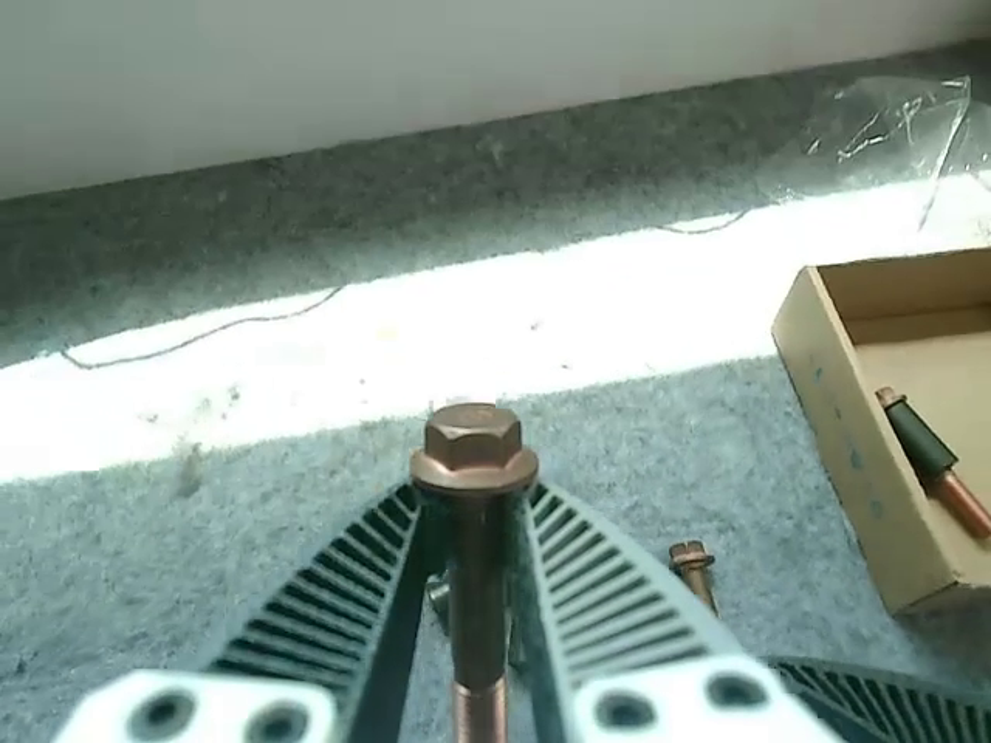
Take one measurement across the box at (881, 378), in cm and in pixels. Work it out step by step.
Real span ≈ 15.9 cm
Endpoints: (881, 260), (881, 596)
Span in pixels = 596 - 260 = 336 px
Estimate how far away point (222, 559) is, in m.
0.310
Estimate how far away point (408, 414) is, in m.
0.351
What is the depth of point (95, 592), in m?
0.303
